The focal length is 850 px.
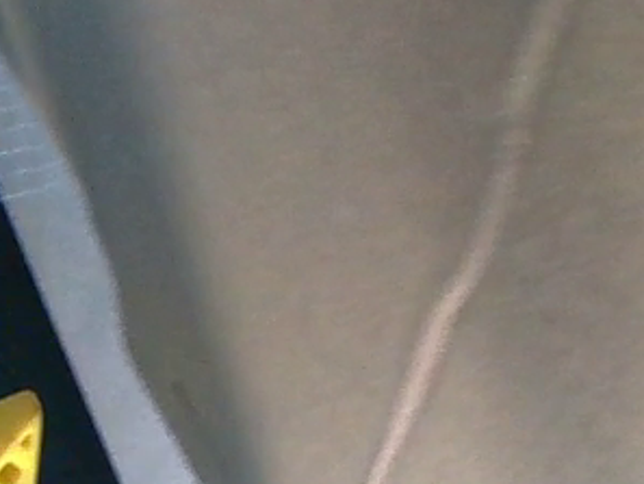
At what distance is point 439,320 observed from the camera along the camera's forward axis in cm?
15.0

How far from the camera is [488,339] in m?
0.138

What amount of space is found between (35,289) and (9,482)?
38.1 cm

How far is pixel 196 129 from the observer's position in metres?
0.231

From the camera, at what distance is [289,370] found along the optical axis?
0.227m

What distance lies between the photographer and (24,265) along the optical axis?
698 millimetres

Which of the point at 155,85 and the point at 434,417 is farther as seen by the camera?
the point at 155,85

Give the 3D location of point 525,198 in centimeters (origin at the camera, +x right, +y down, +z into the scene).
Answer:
(2.9, -0.6, 12.0)

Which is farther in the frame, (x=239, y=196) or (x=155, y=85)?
(x=155, y=85)

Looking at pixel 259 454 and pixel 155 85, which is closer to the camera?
pixel 155 85

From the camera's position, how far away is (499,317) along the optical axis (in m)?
0.134

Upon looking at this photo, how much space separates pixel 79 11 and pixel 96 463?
1.486 feet

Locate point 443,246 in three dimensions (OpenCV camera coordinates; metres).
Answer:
(0.021, 0.001, 0.143)

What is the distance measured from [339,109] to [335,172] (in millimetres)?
14

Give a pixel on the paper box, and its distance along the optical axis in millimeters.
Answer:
[580,352], 119 millimeters

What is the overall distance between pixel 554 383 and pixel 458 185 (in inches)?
1.35

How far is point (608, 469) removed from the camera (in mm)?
120

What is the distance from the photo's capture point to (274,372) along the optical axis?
0.237m
